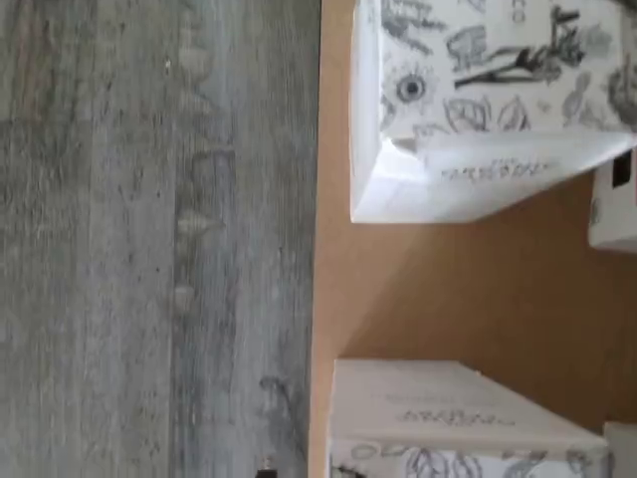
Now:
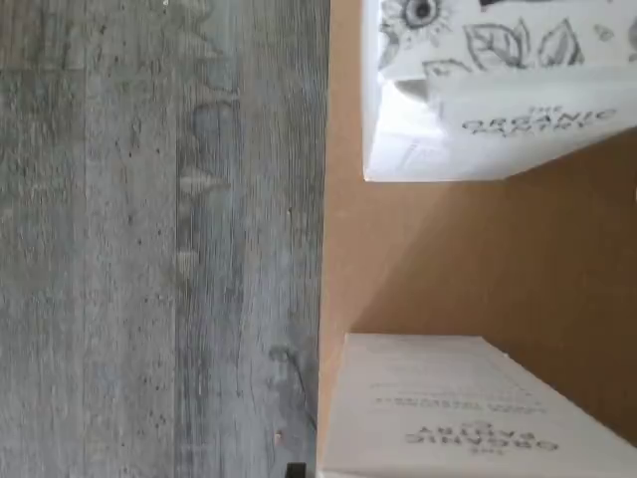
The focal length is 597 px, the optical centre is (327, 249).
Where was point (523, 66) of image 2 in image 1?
[486, 129]
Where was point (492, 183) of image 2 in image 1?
[462, 224]
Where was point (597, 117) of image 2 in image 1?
[544, 167]
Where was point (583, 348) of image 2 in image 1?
[545, 370]
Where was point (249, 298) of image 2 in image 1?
[241, 330]
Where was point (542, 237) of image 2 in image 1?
[507, 271]
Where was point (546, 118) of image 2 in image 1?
[505, 167]
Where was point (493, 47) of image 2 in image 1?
[464, 116]
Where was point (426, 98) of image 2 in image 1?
[414, 152]
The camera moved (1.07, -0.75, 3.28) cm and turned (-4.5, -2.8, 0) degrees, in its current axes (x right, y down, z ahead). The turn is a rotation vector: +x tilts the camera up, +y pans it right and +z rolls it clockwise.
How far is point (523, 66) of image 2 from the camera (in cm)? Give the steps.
Same point in image 1: (486, 129)
Lens distortion: small
With the camera's turn undone = (486, 129) rotated by (4.5, 2.8, 0) degrees = (521, 77)
Shift in y = 77 - 66 = 11 px
Pixels from centre = 77 - 249 = -172 px
Depth = (focal length * move down - pixels from centre * move ahead) / shift = (597 * (-0.75) - (-172) * 3.28) / 11 = (-447.75 - (-564.16)) / 11 = 116.41 / 11 = 10.6 cm
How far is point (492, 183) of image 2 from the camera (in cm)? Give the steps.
Same point in image 1: (462, 224)
Lens distortion: small
With the camera's turn undone = (462, 224) rotated by (4.5, 2.8, 0) degrees = (494, 176)
Shift in y = 176 - 183 = -7 px, too small to triangulate
Depth ~ 28.5 cm
